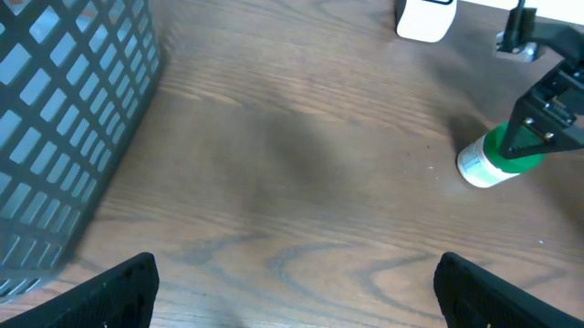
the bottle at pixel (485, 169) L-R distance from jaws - 0.26 meters right
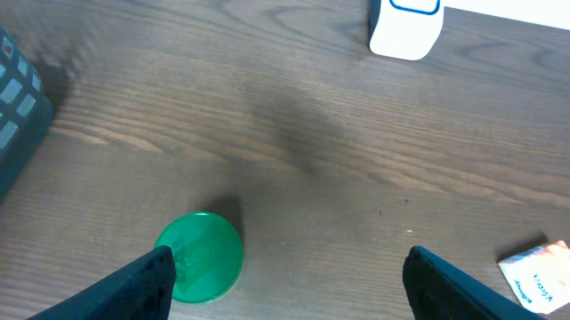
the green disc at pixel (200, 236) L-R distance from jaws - 0.06 meters left
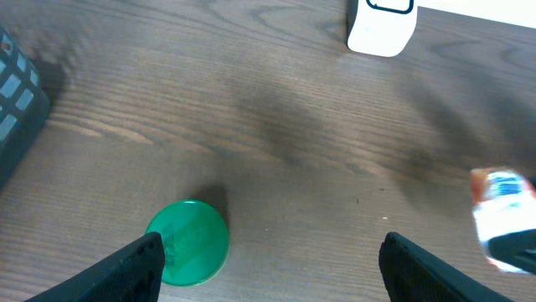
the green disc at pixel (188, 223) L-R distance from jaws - 0.06 meters left
